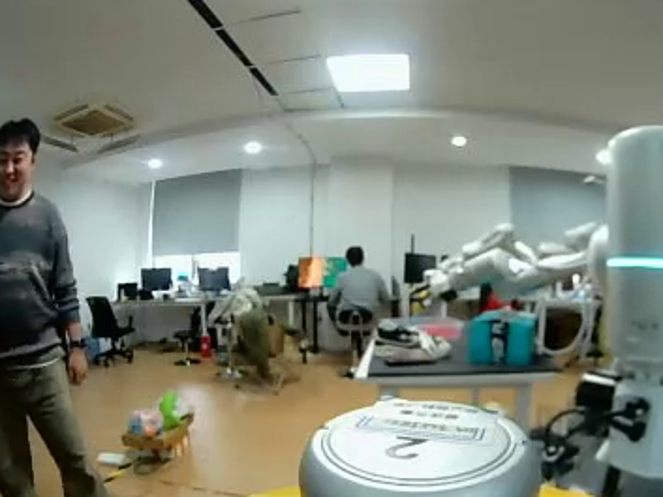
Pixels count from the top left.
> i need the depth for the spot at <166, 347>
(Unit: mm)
Roughly 4923 millimetres from the viewpoint.
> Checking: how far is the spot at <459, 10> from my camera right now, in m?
Approximately 2.014 metres.
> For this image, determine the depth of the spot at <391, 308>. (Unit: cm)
Approximately 422.9 centimetres.
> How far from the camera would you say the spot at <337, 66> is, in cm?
It's roughly 283.4 centimetres from the lens.
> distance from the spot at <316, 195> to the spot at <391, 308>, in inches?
It comes to 68.7 inches.
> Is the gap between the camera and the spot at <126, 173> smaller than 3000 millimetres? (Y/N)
N.
